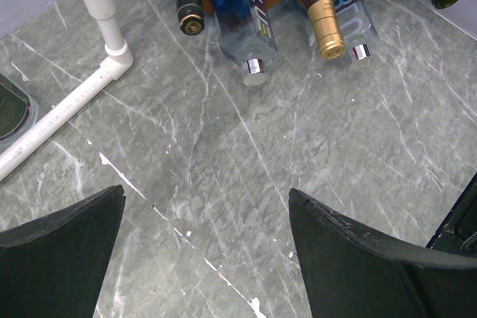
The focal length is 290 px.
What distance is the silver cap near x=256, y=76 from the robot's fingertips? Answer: 275mm
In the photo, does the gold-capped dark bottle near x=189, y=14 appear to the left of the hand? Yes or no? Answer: Yes
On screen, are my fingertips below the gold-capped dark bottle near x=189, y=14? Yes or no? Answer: Yes
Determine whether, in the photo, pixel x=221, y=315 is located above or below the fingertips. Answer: Below
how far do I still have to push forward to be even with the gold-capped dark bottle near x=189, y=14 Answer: 234mm
